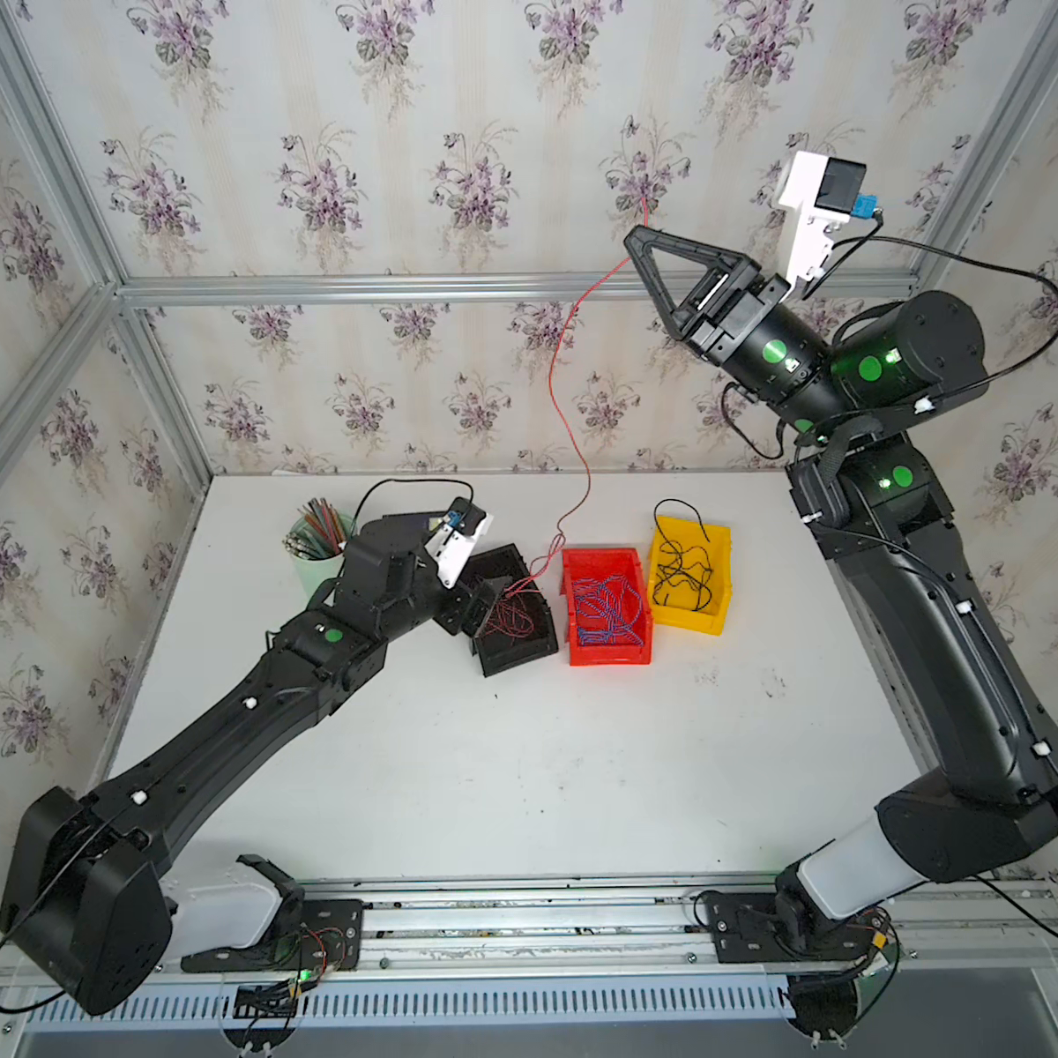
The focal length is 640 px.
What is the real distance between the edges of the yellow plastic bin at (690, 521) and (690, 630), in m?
0.18
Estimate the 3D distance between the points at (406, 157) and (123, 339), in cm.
51.7
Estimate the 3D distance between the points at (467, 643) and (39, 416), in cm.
62.4
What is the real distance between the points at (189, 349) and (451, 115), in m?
0.56
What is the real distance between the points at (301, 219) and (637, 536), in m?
0.72
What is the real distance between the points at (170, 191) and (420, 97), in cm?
36.6
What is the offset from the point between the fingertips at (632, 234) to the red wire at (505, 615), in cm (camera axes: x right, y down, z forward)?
-7.5, 33.8, 56.3
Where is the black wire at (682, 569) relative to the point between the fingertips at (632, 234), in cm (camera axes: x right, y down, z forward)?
22.0, 26.9, 61.7
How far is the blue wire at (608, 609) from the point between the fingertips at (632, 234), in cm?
64.7
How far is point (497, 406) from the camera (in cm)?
117.2
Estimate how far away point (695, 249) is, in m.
0.44
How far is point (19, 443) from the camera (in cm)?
73.8
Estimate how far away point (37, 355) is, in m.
0.82
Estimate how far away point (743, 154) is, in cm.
86.0
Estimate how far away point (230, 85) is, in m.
0.79
